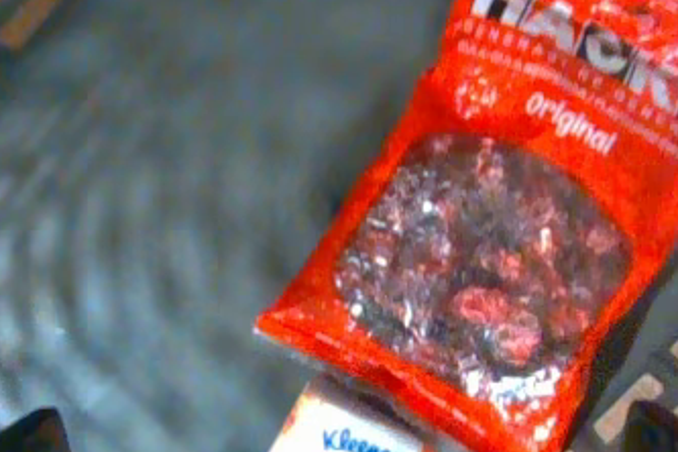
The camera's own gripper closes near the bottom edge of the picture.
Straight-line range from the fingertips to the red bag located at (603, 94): 14 centimeters.
